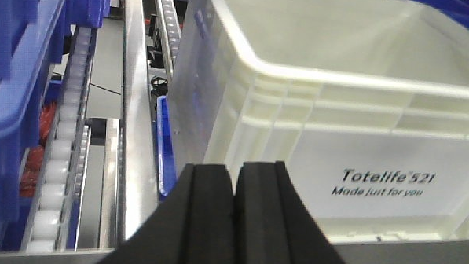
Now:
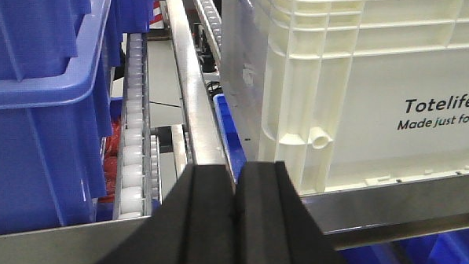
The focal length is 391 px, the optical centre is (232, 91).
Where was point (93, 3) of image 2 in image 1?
[40, 9]
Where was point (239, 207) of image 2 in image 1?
on the gripper
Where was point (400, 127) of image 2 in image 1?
[334, 192]
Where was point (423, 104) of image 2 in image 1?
[359, 175]
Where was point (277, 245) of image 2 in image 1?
on the gripper
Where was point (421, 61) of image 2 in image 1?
[365, 139]
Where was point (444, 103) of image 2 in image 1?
[378, 176]
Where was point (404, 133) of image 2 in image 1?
[337, 197]
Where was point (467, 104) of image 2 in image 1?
[398, 180]
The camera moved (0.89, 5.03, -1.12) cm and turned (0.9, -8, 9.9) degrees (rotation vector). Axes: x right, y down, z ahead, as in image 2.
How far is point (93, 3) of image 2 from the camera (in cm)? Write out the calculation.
In image 1: (40, 9)
Lens distortion: small
Without the rotation = (40, 9) rotated by (-0.9, 8, -9.9) degrees = (94, 47)
Parallax in y = 47 - 3 = 44 px
Pixels from centre = 47 - 91 = -44 px
Depth = (focal length · move down - pixels from centre · move ahead) / parallax = (391 · 5.03 - (-44) · (-1.12)) / 44 = (1966.73 - 49.28) / 44 = 1917.45 / 44 = 43.6 cm
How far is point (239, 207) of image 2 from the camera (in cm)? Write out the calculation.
In image 1: it moves with the camera, so can't triangulate
Depth by eye ≈ 9.6 cm
